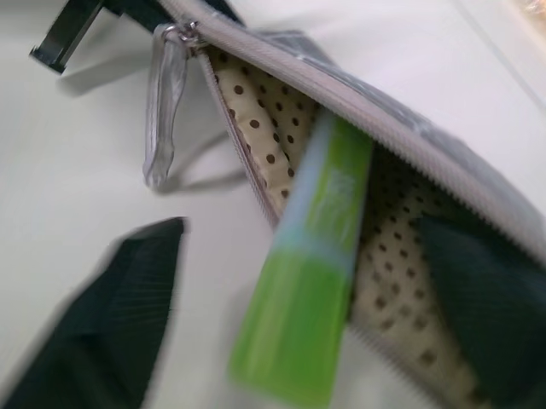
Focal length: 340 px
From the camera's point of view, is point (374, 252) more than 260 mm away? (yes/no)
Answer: no
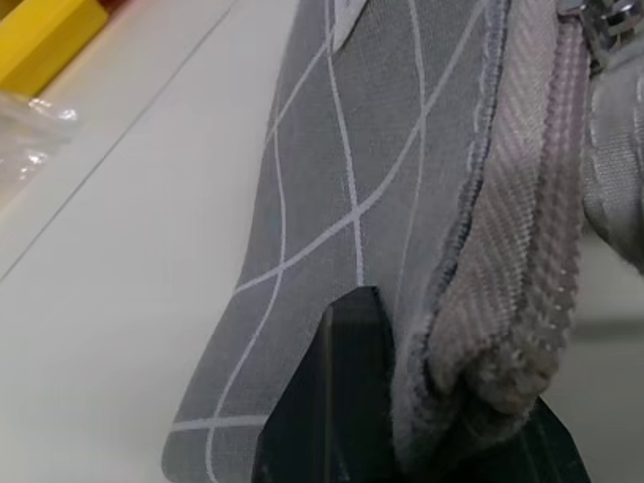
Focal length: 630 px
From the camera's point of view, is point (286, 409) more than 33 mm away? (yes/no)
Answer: yes
